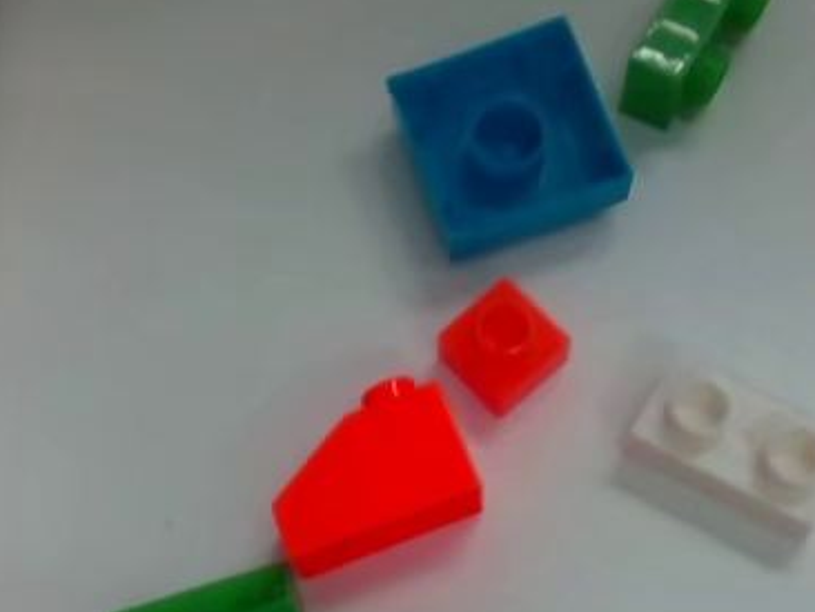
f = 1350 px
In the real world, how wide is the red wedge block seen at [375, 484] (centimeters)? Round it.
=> Best guess: 2 cm.
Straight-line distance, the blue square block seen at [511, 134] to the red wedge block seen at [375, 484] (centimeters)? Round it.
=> My estimate is 7 cm.
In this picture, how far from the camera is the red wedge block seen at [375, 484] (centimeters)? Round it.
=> Roughly 21 cm from the viewpoint.
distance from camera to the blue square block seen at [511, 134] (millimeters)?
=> It's 227 mm away.
